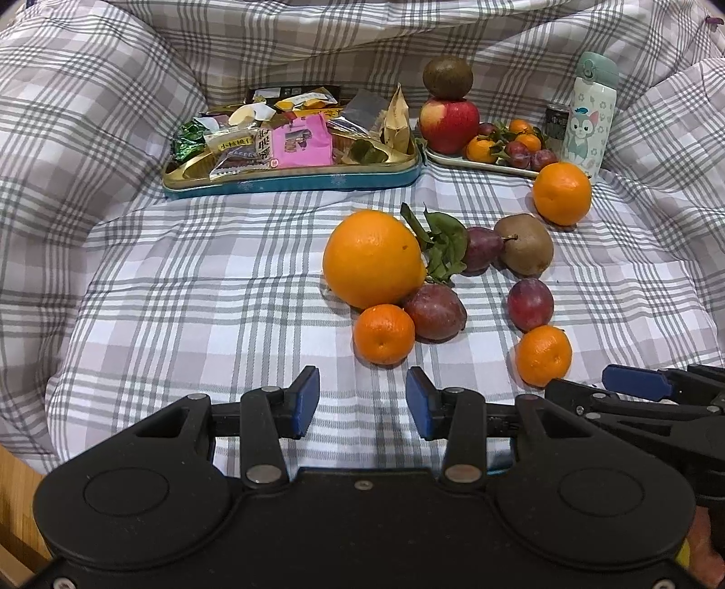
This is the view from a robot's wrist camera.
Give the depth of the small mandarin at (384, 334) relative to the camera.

20.7 centimetres

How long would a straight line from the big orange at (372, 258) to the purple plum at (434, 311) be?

5.4 centimetres

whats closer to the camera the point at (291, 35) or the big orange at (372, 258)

the big orange at (372, 258)

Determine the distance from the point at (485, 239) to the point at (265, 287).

18.1 centimetres

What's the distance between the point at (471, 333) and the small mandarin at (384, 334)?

7.7 centimetres

